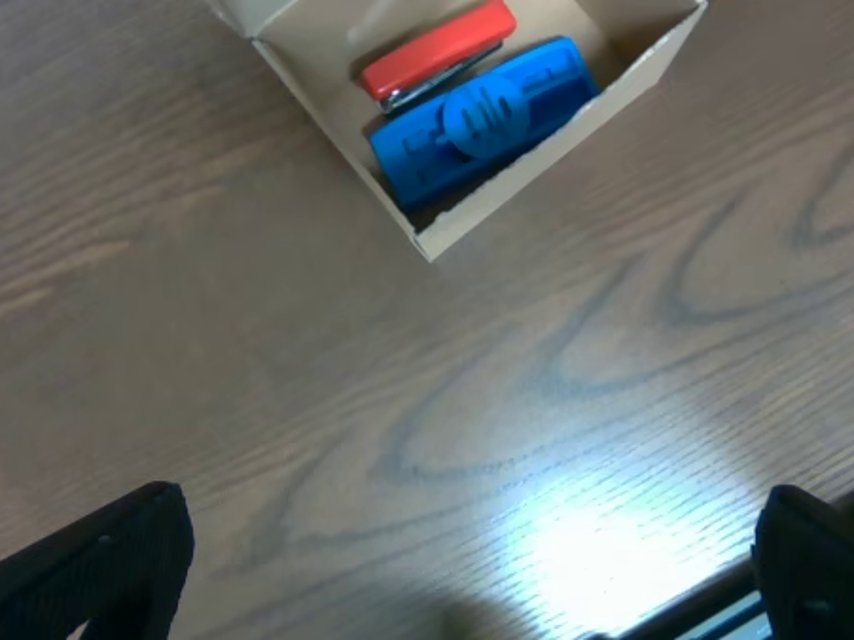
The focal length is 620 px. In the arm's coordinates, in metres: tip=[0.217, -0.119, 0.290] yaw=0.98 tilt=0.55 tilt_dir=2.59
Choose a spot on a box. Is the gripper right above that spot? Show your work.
Box: pixel (324, 12)
Going straight down, the gripper lands at: (475, 396)
Error right in the image: about -0.087 m
Error up in the image: about 0.220 m
Image right, in the arm's axes = (cos(yaw), sin(yaw)) = (cos(0.98), sin(0.98)) = (0.557, 0.830)
Image up, in the arm's axes = (-sin(yaw), cos(yaw)) = (-0.830, 0.557)
Move = error right * image right + error up * image up = -0.087 * (0.557, 0.830) + 0.220 * (-0.830, 0.557) = (-0.231, 0.050) m
Goal = tip + move = (0.217, -0.119) + (-0.231, 0.050) = (-0.014, -0.069) m
Distance to move = sqrt((-0.231)^2 + 0.050^2) = 0.236 m
Lined up (within 0.02 m)? 0.236 >= 0.02, so no
